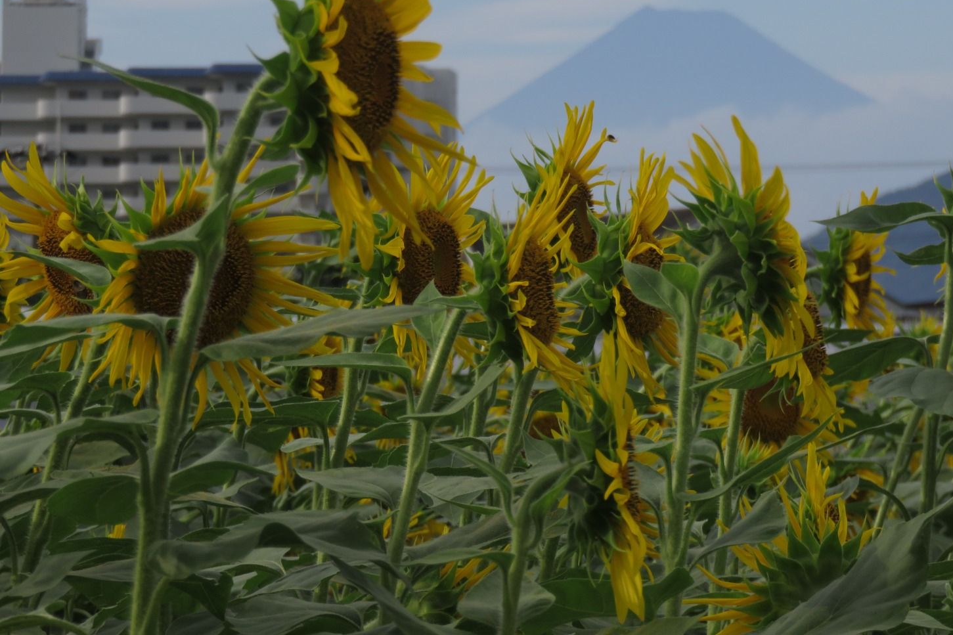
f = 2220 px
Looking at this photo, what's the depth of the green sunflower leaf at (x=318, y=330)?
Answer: From where the picture was taken, the green sunflower leaf at (x=318, y=330) is about 1596 mm away.
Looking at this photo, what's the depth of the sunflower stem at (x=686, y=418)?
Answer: From where the picture was taken, the sunflower stem at (x=686, y=418) is about 1961 mm away.
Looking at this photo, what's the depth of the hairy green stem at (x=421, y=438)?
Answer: From where the picture was taken, the hairy green stem at (x=421, y=438) is about 1960 mm away.
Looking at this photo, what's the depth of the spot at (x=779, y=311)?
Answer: From where the picture was taken, the spot at (x=779, y=311) is about 2058 mm away.
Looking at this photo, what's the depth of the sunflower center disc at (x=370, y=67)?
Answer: From where the picture was taken, the sunflower center disc at (x=370, y=67) is about 1630 mm away.
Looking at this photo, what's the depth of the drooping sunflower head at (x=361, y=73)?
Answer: From where the picture was taken, the drooping sunflower head at (x=361, y=73) is about 1619 mm away.
